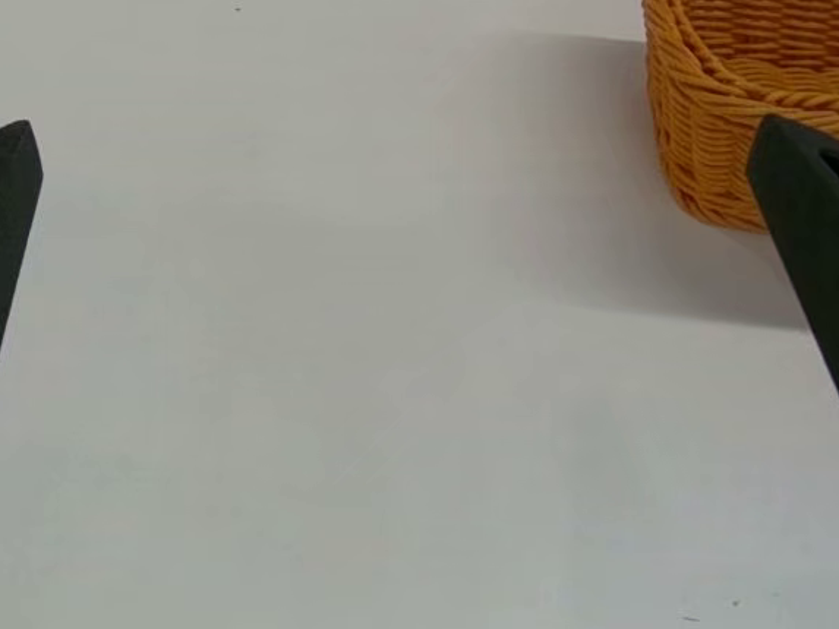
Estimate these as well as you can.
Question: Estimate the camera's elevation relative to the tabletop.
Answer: roughly 274 mm

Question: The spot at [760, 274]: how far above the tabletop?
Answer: roughly 0 mm

